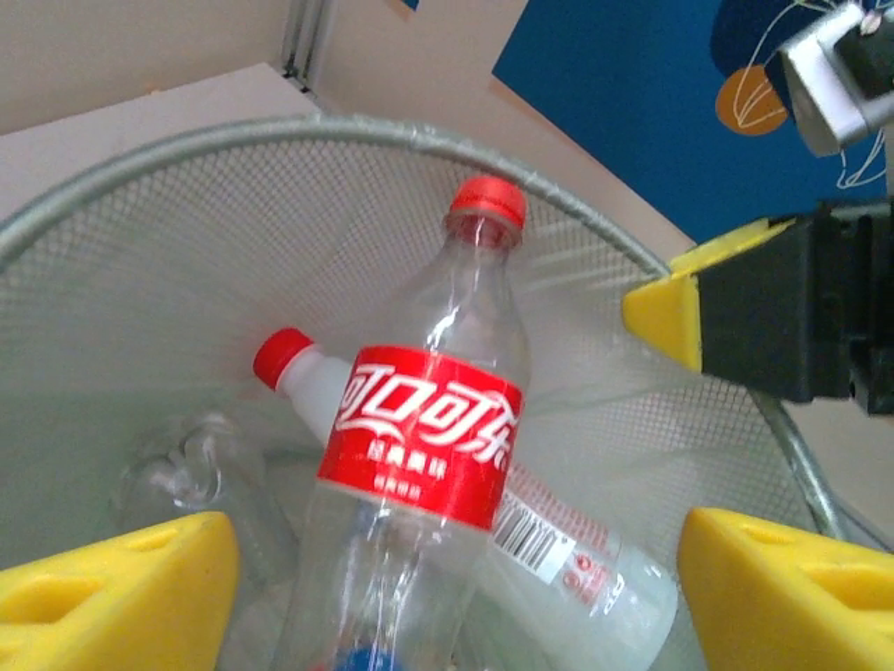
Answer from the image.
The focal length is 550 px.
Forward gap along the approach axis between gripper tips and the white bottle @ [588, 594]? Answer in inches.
2.9 in

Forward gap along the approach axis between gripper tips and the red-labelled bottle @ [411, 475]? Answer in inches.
2.4 in

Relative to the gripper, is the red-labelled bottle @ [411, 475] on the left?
Yes

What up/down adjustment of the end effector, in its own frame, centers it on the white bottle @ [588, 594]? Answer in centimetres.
10.4 cm down

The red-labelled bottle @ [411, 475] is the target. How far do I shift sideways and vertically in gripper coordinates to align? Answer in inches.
0.5 in left / 1.5 in down

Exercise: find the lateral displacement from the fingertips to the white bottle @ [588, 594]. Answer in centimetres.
5.1 cm right

